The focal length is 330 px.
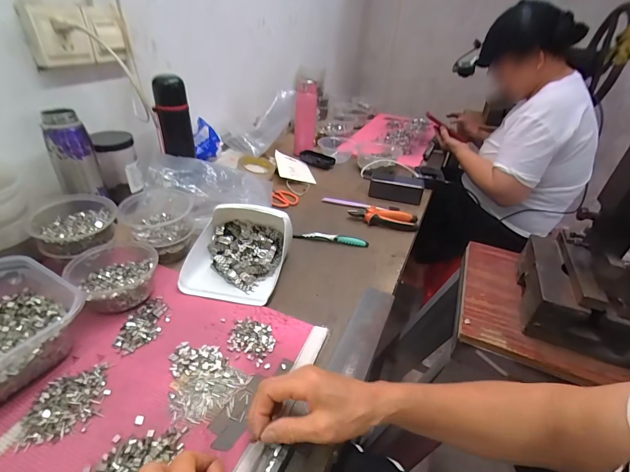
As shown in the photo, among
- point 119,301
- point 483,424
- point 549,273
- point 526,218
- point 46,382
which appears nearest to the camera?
point 483,424

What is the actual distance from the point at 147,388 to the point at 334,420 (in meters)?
0.23

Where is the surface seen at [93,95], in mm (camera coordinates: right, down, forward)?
(-423, -269, 625)

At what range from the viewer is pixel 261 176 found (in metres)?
0.84

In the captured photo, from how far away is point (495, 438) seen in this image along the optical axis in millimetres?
325

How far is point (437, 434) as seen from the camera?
0.34 metres

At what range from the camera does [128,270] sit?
502 millimetres

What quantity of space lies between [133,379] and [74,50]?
563 millimetres

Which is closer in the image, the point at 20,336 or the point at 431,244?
the point at 20,336

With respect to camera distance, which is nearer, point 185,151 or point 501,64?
point 185,151

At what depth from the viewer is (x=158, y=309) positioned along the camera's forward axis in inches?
18.45

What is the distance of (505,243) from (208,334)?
39.45 inches

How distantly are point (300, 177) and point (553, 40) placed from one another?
774 mm

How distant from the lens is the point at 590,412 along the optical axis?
1.019 ft

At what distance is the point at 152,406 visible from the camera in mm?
360

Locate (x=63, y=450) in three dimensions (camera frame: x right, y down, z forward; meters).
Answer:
(-0.246, 0.210, 0.320)

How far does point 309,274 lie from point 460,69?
895mm

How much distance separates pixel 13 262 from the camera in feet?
1.40

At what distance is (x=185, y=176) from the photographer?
25.46 inches

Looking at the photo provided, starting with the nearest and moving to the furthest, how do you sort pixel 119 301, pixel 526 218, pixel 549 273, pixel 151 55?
pixel 119 301
pixel 549 273
pixel 151 55
pixel 526 218

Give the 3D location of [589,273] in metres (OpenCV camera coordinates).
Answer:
(0.440, 0.060, 0.524)

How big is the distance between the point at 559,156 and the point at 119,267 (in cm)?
106.8

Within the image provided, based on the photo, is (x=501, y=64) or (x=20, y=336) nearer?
(x=20, y=336)
